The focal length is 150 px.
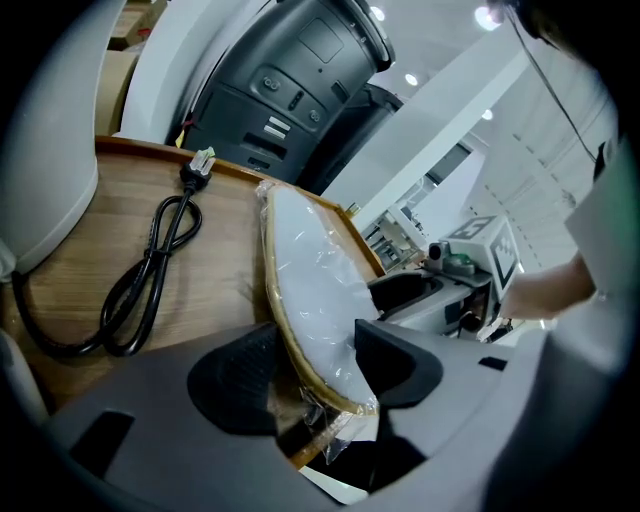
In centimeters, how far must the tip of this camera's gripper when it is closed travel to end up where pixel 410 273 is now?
12.7

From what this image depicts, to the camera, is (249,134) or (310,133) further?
(310,133)

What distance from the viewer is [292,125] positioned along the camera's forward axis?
50.4cm

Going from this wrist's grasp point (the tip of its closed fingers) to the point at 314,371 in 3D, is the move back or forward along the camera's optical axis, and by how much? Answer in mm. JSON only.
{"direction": "back", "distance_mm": 31}

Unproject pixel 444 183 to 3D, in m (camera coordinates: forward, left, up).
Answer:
(4.082, -4.406, 2.405)

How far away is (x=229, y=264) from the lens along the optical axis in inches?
4.49

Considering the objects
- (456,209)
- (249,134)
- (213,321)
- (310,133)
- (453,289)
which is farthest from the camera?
(456,209)

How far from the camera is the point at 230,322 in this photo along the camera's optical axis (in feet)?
0.296

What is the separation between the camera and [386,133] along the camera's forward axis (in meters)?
0.547

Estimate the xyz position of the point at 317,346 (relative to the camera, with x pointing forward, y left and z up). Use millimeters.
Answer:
(91, 1, -64)

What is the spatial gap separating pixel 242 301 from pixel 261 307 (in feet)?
0.052

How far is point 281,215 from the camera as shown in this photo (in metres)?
0.136

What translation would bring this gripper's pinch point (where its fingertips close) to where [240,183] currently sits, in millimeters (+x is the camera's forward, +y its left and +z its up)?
(68, 112, 145)

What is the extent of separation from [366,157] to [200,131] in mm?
694

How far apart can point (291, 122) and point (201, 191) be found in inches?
23.00

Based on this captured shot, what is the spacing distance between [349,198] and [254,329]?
0.697 metres

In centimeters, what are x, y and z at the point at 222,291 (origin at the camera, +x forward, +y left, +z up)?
(9.9, 7.1, -2.9)

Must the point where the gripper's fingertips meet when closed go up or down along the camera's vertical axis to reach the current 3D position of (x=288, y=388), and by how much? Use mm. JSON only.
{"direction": "down", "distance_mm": 43}

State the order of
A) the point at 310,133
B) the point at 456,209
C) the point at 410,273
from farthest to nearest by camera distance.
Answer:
the point at 456,209 > the point at 310,133 > the point at 410,273

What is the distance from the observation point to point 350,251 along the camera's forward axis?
10.86 inches

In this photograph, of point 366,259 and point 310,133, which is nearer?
point 366,259

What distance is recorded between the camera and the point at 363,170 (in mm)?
629

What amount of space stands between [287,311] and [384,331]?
61 mm

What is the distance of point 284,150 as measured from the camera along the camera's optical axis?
1.935 feet

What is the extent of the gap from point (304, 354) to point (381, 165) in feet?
2.354

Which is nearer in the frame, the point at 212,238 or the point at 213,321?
the point at 213,321

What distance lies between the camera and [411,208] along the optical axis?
485.7 centimetres
